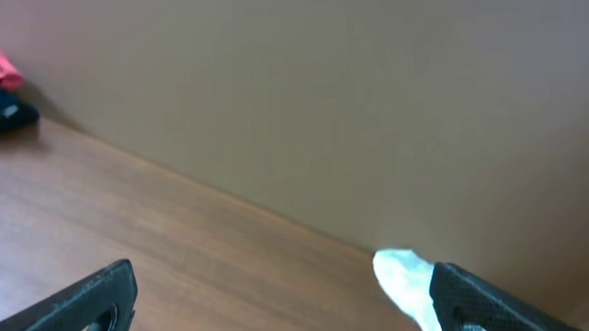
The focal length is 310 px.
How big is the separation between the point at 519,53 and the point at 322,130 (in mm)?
307

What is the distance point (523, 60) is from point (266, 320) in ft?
1.66

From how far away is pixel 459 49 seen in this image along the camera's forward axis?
0.45m

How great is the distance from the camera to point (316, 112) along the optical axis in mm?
541

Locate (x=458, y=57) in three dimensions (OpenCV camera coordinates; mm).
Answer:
(242, -160, 454)

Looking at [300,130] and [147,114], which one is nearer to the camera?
[300,130]

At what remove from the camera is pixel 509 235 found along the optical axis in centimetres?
55.0

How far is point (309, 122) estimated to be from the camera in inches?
21.66

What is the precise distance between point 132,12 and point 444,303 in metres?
0.64

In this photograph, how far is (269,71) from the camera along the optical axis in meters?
0.53

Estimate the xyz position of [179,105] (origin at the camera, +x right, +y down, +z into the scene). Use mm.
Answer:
(-223, -116, 591)

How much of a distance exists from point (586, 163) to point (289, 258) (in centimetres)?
48.6

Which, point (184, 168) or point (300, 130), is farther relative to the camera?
point (184, 168)

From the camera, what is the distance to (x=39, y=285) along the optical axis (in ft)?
1.13

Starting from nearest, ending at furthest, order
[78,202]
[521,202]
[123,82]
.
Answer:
[78,202]
[521,202]
[123,82]

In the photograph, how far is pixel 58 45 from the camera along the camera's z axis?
0.60 meters

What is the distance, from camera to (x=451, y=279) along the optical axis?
3.37 inches

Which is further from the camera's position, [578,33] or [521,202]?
[521,202]

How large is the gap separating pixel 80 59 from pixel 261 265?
537 millimetres

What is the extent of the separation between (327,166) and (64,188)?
1.465ft

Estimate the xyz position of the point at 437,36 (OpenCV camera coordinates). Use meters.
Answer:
(0.209, -0.189, 0.448)

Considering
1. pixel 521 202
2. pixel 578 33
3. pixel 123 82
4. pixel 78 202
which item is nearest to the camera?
pixel 578 33

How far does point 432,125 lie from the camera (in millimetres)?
505
